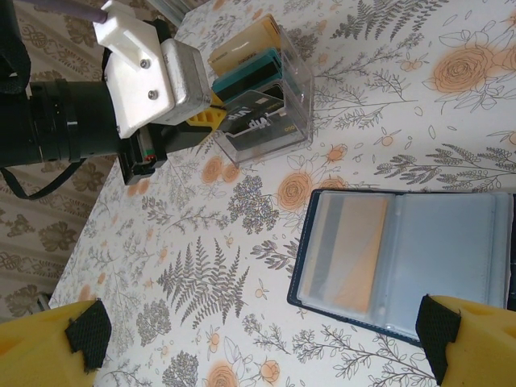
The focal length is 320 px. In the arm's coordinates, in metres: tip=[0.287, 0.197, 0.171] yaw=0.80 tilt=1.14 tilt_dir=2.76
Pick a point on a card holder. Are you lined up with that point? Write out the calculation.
Card holder: pixel (379, 250)
Going straight down, the gripper lands at: (420, 349)
Gap right in the picture ≈ -0.008 m
Gap up in the picture ≈ 0.065 m
Picture right, in the arm's axes = (cos(yaw), sin(yaw)) = (cos(0.80), sin(0.80)) = (0.697, 0.717)
Picture up, in the arm's axes = (-sin(yaw), cos(yaw)) = (-0.717, 0.697)
Move = gap right × picture right + gap up × picture up = -0.008 × (0.697, 0.717) + 0.065 × (-0.717, 0.697) = (-0.052, 0.040) m
New position = tip + move = (0.287, 0.197) + (-0.052, 0.040) = (0.235, 0.237) m
Distance to move = √((-0.052)² + 0.040²) = 0.066 m
Lined up (within 0.02 m)? 0.066 ≥ 0.02, so no
